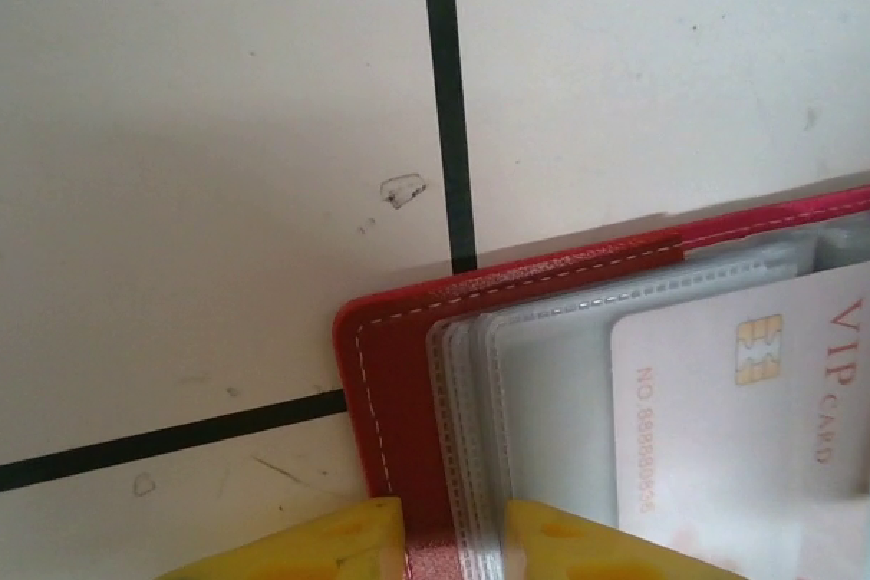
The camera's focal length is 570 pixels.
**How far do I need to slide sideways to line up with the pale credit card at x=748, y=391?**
Measured left/right from the fingertips, the pale credit card at x=748, y=391 sits 5.0 cm right.

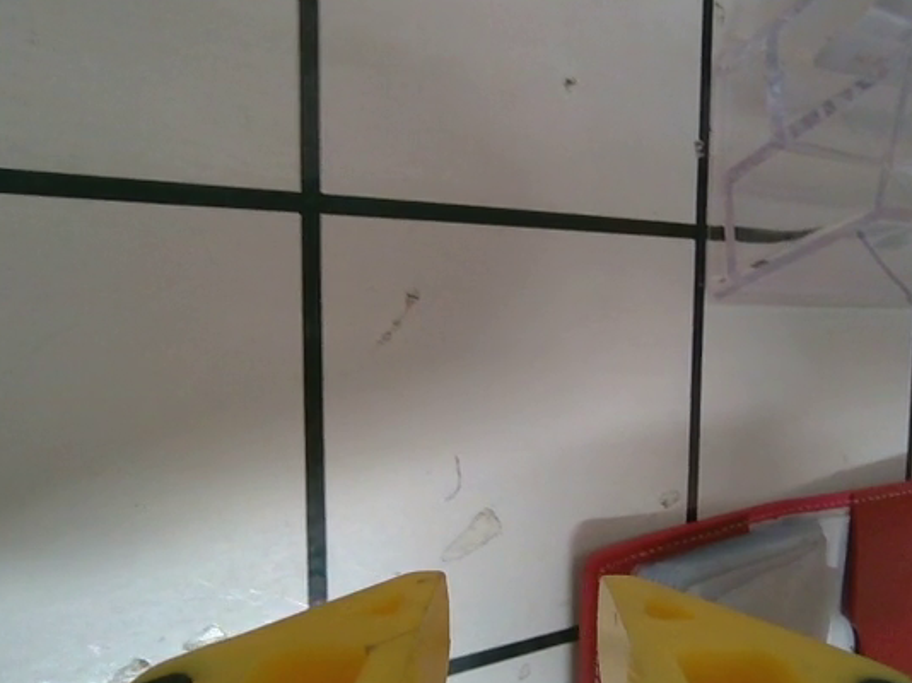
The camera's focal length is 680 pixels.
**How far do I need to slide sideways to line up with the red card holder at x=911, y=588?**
Measured left/right from the fingertips, the red card holder at x=911, y=588 sits 13.0 cm right.

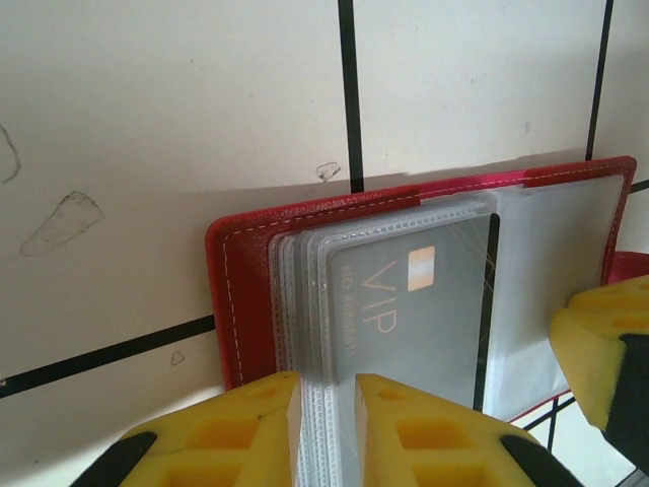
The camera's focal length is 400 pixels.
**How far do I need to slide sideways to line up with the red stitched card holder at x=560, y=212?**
Measured left/right from the fingertips, the red stitched card holder at x=560, y=212 sits 7.8 cm right.

